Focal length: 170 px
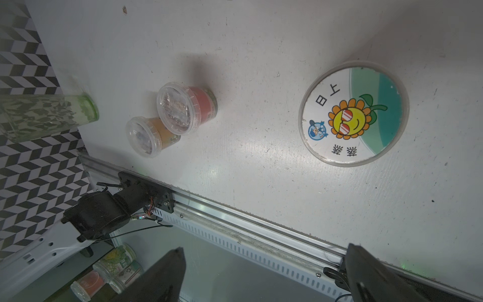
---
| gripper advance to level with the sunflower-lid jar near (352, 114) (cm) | 8 |
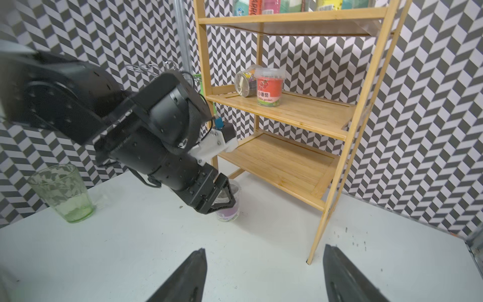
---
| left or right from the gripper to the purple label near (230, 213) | left |
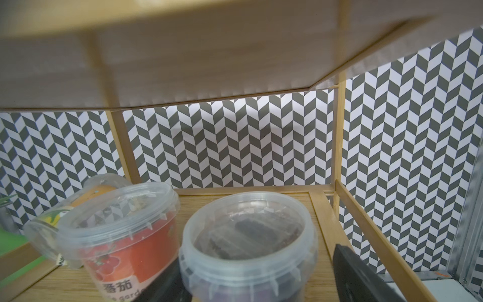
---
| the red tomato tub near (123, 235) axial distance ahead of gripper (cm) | 1 |
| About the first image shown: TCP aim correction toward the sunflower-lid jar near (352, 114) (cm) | 8 right, then 6 up |
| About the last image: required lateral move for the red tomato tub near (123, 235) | left |
